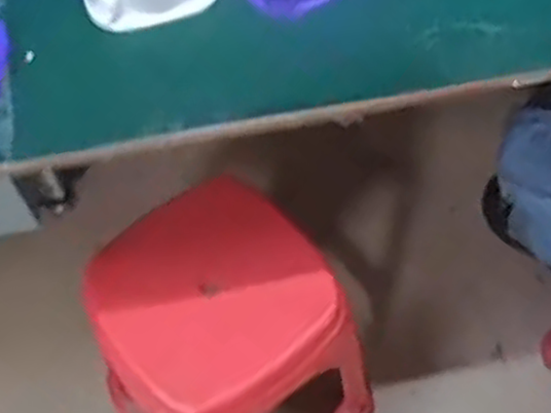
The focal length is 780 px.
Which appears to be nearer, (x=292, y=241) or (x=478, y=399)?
(x=292, y=241)

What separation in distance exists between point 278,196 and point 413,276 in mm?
281

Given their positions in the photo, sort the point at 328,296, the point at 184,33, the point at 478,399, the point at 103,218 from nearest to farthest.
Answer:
the point at 184,33 → the point at 328,296 → the point at 478,399 → the point at 103,218

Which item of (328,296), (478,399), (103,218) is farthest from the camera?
(103,218)

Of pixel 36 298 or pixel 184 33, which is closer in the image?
pixel 184 33

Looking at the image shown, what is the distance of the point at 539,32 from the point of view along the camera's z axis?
2.453 feet

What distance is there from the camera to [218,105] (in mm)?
852

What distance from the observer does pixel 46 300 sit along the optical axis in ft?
4.67

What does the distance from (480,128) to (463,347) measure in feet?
1.32

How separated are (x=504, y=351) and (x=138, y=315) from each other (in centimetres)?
70.1

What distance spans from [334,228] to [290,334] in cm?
48.8

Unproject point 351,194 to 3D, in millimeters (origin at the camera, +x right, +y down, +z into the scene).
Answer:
(138, -21, 1408)

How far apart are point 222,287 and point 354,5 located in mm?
373

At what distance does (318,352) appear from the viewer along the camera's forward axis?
940 mm

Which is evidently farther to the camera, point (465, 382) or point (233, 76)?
point (465, 382)

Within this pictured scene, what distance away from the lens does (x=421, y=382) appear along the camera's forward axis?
4.302 feet

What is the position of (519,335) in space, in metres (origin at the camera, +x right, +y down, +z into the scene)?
(0.424, 0.224, 1.341)

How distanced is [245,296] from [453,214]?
0.60m

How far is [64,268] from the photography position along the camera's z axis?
4.717 ft

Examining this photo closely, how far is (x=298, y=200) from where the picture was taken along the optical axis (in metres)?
1.39

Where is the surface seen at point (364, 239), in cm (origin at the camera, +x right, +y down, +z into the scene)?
(16.0, 6.0, 139.2)

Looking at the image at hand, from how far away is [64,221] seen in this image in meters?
1.44

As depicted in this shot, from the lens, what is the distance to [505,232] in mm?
1398
